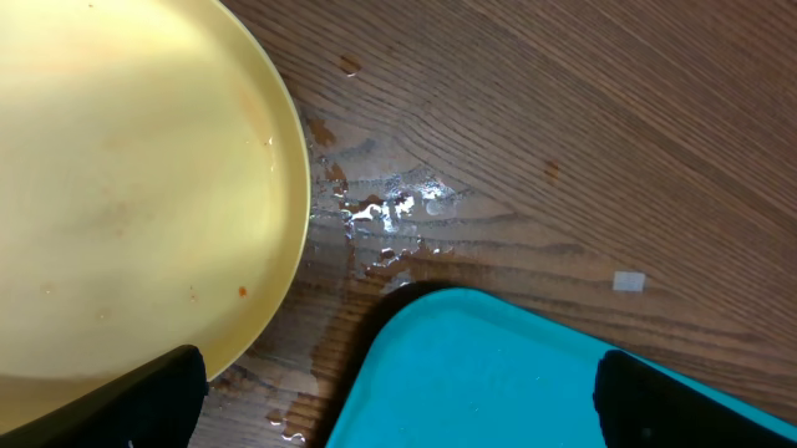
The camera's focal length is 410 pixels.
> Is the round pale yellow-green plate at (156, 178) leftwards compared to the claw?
Yep.
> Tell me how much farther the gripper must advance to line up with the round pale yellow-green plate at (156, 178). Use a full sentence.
The approach-axis offset between the TCP and the round pale yellow-green plate at (156, 178) is 3.6 in.
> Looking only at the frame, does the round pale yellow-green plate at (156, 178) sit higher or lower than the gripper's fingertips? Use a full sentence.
In the frame, the round pale yellow-green plate at (156, 178) appears higher than the gripper's fingertips.
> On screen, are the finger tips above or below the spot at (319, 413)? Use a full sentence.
The finger tips appear above the spot at (319, 413) in the photo.
